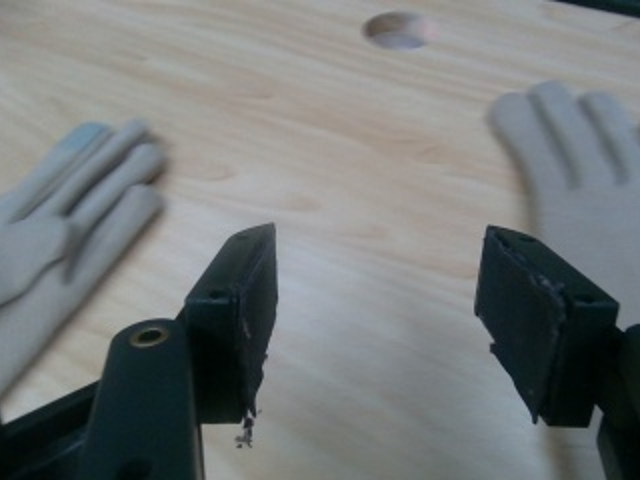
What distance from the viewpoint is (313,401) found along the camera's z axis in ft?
0.526

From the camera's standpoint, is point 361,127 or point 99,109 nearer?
point 361,127

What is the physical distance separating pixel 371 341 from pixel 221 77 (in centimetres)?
19.8

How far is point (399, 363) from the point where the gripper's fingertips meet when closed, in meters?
0.071

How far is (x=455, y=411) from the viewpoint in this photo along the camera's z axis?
155 mm

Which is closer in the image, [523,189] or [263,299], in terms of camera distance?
[263,299]

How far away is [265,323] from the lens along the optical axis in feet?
0.294

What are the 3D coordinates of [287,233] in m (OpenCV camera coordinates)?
(-0.015, -0.003, 0.205)

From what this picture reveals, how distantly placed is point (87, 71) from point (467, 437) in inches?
12.05

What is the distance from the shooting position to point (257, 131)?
0.247m

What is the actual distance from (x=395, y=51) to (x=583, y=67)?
4.69 inches

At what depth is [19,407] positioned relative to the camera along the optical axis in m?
0.166

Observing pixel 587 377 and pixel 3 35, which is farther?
pixel 3 35

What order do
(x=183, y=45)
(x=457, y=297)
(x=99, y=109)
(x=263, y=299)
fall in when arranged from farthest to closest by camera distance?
(x=183, y=45) → (x=99, y=109) → (x=457, y=297) → (x=263, y=299)

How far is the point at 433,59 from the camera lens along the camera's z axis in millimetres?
279

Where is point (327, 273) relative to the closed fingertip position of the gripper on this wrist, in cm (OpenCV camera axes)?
(-1.0, 0.8, 7.9)

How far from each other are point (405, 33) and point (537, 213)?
6.93 inches

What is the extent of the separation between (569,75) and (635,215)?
0.413 feet

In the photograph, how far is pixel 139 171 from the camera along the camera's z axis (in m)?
0.222

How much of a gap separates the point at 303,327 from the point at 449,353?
5.9cm

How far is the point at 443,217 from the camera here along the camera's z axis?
0.674ft

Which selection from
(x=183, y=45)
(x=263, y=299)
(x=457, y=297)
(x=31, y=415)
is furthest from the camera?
(x=183, y=45)

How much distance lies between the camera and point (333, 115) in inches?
9.91

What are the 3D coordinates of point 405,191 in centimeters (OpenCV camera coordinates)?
(4.3, -2.4, 21.6)

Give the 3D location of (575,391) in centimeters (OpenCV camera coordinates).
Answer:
(4.3, 2.6, 7.2)

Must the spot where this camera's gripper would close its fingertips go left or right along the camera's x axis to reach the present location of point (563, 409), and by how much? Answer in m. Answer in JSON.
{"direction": "right", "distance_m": 0.029}

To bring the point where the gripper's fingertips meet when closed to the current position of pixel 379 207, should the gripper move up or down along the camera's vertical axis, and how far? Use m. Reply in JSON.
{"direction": "up", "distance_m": 0.022}
